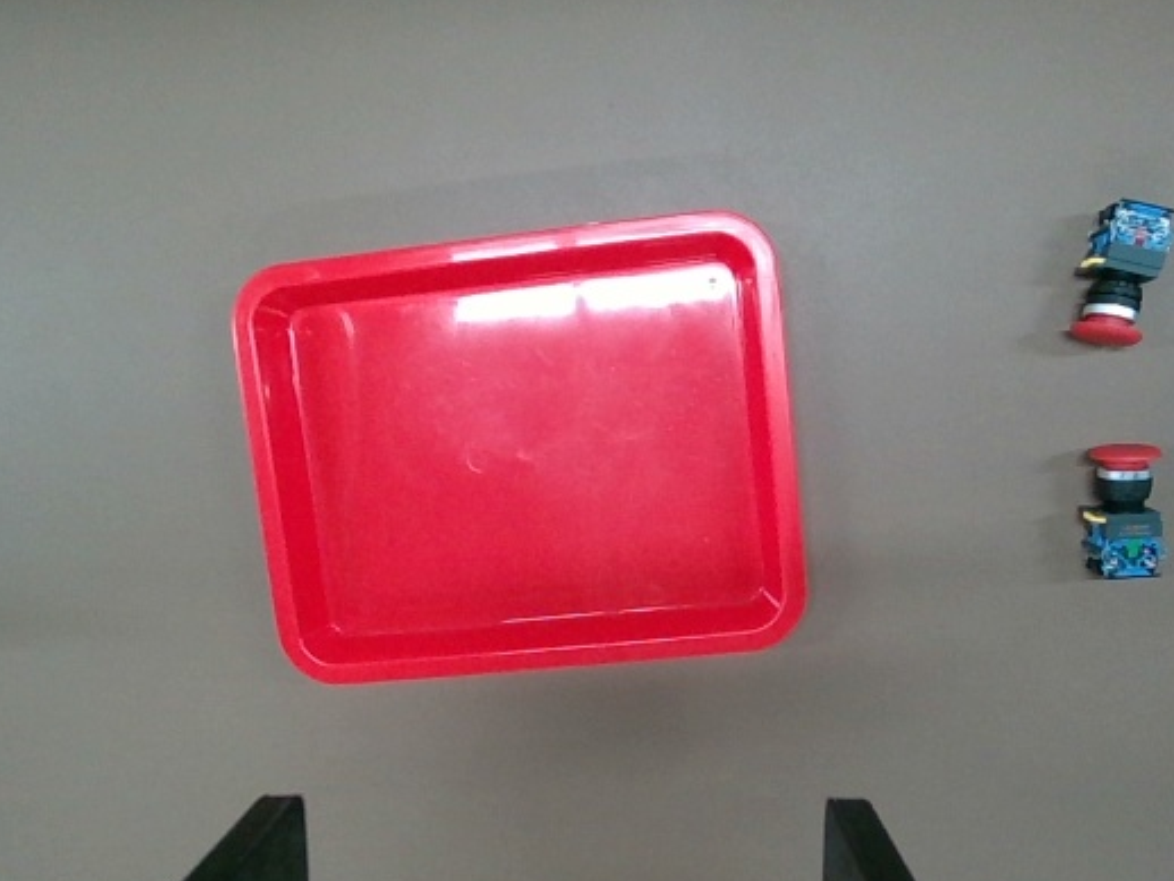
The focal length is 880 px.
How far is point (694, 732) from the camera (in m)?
0.571
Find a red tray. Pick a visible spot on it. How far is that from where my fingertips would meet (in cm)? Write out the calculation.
Where the fingertips would meet: pixel (568, 817), depth ≈ 16.4 cm
Red tray: pixel (522, 447), depth ≈ 55.7 cm
Forward = object depth - fingertip depth = 55.7 - 16.4 = 39.3 cm
Right of the fingertips ≈ -5.4 cm
Down from the fingertips ≈ -8.6 cm
Distance = √(forward² + right² + down²) = √(39.3² + (-5.4)² + (-8.6)²) = 40.6 cm
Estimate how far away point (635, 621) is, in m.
0.556
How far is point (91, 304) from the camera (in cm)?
56.7
